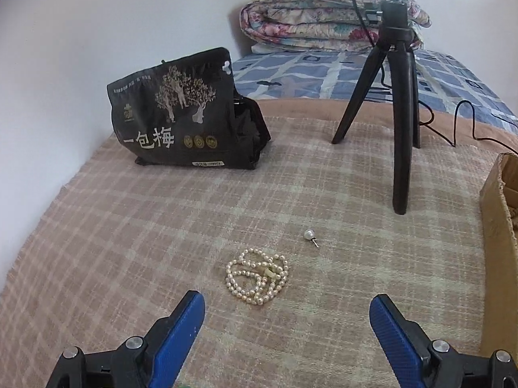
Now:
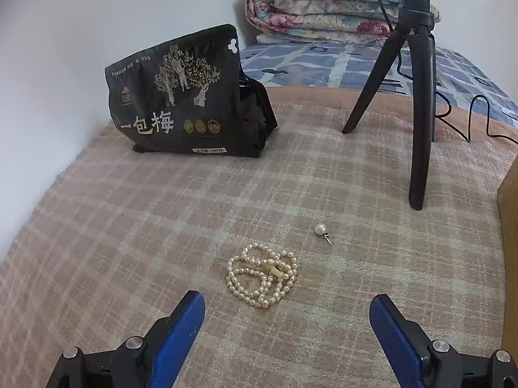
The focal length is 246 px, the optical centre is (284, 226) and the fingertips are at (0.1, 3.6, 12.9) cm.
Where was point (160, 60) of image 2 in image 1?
[159, 79]
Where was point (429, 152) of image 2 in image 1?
[409, 159]
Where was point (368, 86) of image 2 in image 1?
[354, 98]
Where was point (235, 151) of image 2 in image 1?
[232, 164]
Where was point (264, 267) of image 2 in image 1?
[259, 269]
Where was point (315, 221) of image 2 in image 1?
[305, 227]
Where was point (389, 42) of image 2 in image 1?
[370, 58]
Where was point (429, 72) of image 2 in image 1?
[408, 85]
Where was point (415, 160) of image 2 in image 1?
[396, 168]
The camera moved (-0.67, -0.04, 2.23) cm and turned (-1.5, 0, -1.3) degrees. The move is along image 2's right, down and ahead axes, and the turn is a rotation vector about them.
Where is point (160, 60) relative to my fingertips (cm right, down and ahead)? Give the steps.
In image 1: (159, 79)
Lens distortion: too large to triangulate
Depth: about 19.8 cm
Right of the camera: about -13.7 cm
Down from the camera: about -18.3 cm
Offset = (right, down, depth) - fingertips = (-13.7, -18.3, 19.8) - (0.1, 3.6, 12.9) = (-13.8, -21.9, 6.9) cm
Between the fingers? no
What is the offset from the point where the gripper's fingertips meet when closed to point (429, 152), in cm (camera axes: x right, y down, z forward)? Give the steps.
In image 1: (409, 159)
Lens distortion: too large to triangulate
Depth: about 18.1 cm
Right of the camera: about 12.6 cm
Down from the camera: about -6.5 cm
Offset = (right, down, depth) - fingertips = (12.6, -6.5, 18.1) - (0.1, 3.6, 12.9) = (12.5, -10.1, 5.2) cm
Between the fingers? no
